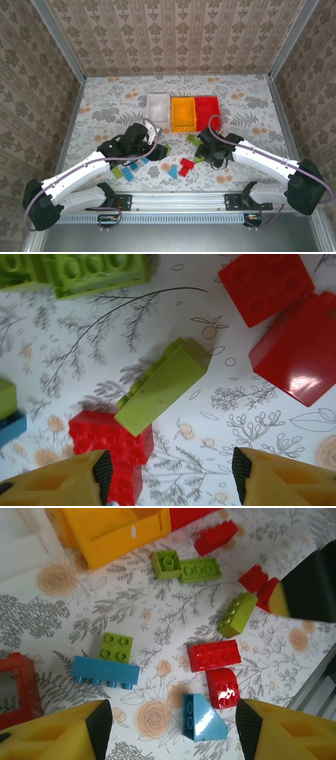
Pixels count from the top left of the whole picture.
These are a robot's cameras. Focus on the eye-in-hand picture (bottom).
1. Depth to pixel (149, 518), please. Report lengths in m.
The depth is 0.244 metres.
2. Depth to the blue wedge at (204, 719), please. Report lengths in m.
The depth is 0.216 metres.
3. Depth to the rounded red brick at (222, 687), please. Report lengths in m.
The depth is 0.245 metres.
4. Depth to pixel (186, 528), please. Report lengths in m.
The depth is 0.316 metres.
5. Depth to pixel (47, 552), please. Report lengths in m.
The depth is 0.206 metres.
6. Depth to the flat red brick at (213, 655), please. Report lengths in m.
The depth is 0.253 metres.
